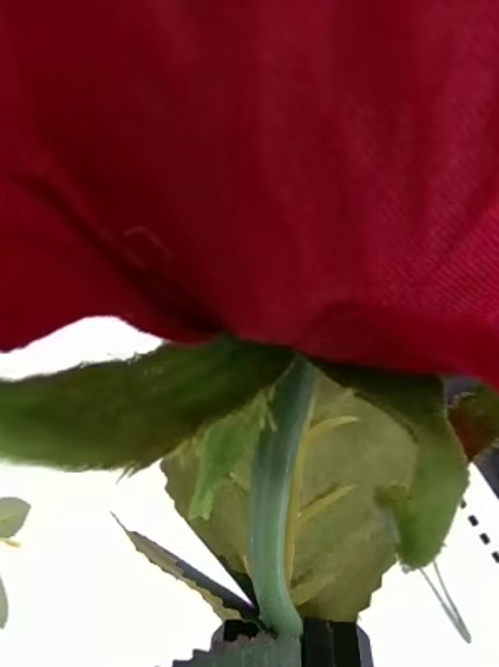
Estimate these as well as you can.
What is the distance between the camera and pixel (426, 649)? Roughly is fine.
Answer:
Close to 68 cm.
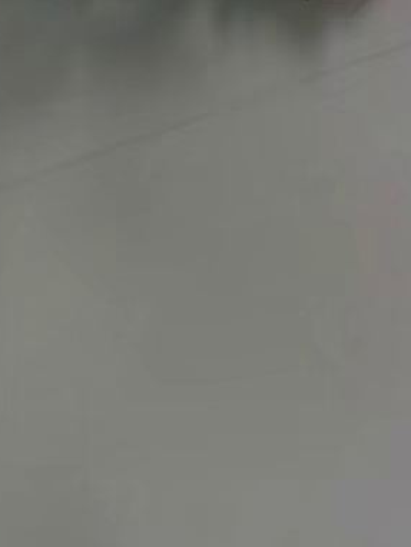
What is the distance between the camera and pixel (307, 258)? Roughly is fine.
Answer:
Close to 30 cm.
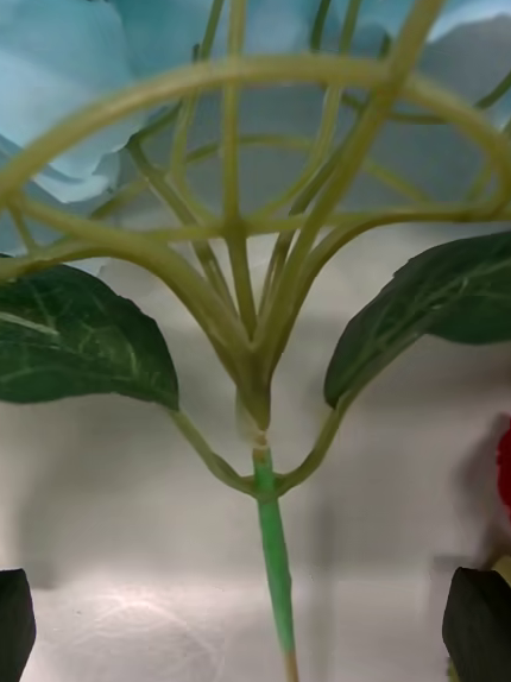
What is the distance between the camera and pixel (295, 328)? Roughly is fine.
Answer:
Close to 10 cm.
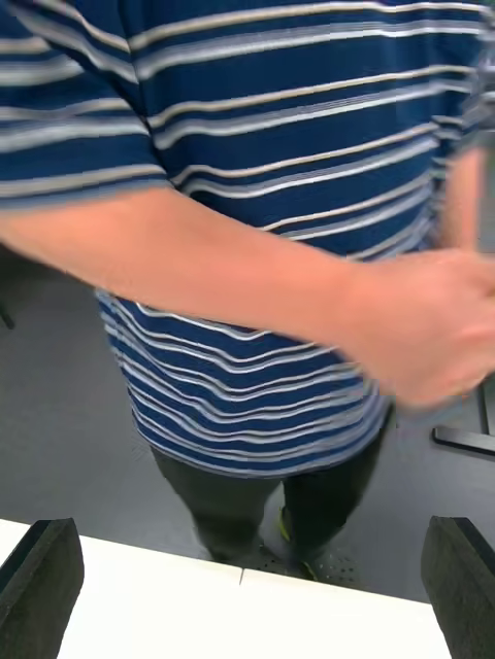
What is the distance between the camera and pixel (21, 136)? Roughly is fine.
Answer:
Close to 21 cm.
